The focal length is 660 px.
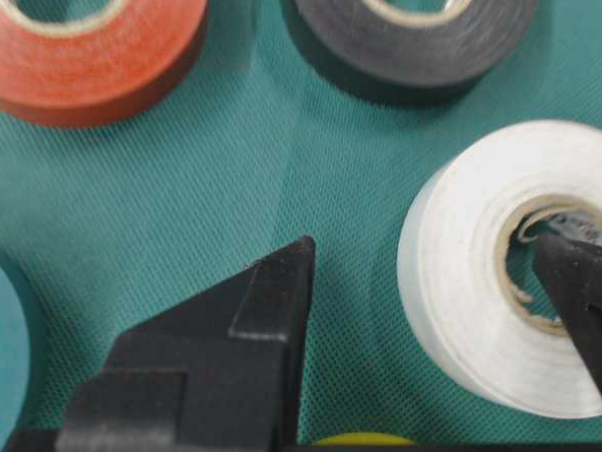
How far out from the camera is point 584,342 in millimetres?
154

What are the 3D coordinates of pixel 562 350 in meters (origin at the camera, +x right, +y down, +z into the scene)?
(0.065, 0.031, 0.164)

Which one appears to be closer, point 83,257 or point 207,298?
point 207,298

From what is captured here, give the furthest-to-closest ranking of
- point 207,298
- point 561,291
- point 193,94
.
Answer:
point 193,94, point 561,291, point 207,298

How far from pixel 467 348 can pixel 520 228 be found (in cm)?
4.4

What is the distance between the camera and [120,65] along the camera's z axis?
0.539 ft

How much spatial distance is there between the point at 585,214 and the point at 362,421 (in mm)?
80

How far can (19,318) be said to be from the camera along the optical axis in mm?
150

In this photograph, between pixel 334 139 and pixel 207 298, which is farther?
pixel 334 139

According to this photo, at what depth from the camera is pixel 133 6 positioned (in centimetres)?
16.8

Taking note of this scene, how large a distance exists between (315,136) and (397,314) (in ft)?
0.178

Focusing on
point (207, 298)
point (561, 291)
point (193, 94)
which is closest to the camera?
point (207, 298)

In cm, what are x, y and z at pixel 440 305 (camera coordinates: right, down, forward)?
(3.4, 2.0, 16.3)

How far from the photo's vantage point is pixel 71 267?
17.1 centimetres

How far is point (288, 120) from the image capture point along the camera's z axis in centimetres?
18.6

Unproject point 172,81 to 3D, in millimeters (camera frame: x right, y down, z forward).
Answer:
(-34, -39, 176)

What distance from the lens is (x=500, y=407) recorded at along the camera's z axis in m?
0.179

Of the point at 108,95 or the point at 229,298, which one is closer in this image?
the point at 229,298

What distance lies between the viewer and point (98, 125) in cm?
17.6

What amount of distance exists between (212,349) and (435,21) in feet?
0.398

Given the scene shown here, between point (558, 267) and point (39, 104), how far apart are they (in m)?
0.133

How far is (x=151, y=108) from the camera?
0.181 metres

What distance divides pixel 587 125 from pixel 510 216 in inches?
1.99
